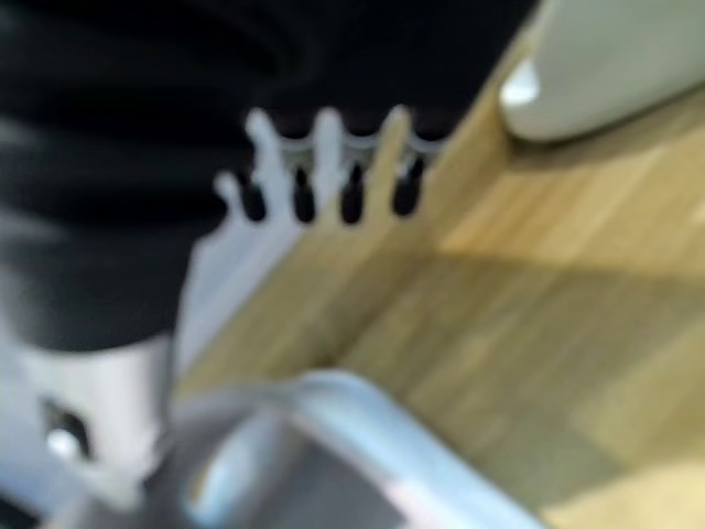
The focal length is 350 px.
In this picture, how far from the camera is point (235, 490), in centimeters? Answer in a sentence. The estimated depth of point (235, 490) from the camera is 15.9 cm.
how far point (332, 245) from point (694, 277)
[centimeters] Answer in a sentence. A straight line from point (332, 245) to point (694, 277) would be 14.9 cm long.
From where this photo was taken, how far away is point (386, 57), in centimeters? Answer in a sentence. Along the camera's viewing axis, point (386, 57) is 6.4 cm out.
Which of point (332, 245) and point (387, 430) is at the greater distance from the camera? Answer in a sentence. Of the two, point (332, 245) and point (387, 430), the farther is point (332, 245).
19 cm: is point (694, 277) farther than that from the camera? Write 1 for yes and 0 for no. 0
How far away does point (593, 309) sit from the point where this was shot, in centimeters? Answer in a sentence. Point (593, 309) has a depth from the camera of 12.7 cm.
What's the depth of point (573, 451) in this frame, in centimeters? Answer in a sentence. The range from the camera to point (573, 451) is 10.8 cm.
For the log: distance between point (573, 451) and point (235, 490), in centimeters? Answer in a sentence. Taking depth into account, point (573, 451) and point (235, 490) are 13.7 cm apart.
